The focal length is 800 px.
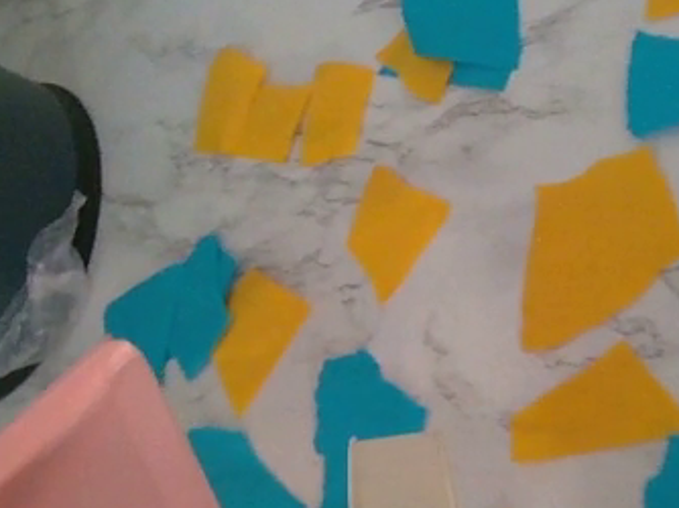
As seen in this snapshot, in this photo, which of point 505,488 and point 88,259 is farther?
point 88,259

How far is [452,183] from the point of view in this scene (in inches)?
13.74

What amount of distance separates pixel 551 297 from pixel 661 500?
0.284ft

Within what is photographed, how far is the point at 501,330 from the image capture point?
1.025 ft

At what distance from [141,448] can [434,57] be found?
21.7cm

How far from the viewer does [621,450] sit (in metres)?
0.267

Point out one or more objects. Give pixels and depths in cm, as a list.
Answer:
- scraps (600, 244): 29.5 cm

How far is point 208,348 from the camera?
1.382ft

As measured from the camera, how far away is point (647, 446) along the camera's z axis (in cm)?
26.1

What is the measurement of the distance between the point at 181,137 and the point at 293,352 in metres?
0.169

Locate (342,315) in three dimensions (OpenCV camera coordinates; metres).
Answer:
(0.002, 0.029, 0.369)

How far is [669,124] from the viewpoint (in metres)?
0.289

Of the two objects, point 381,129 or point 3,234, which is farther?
point 3,234

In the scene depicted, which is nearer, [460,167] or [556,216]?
[556,216]

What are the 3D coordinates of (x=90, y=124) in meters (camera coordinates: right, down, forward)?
(-0.160, -0.082, 0.552)

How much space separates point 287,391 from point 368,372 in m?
0.049

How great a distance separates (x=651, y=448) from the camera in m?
0.261

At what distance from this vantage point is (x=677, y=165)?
28.3 centimetres
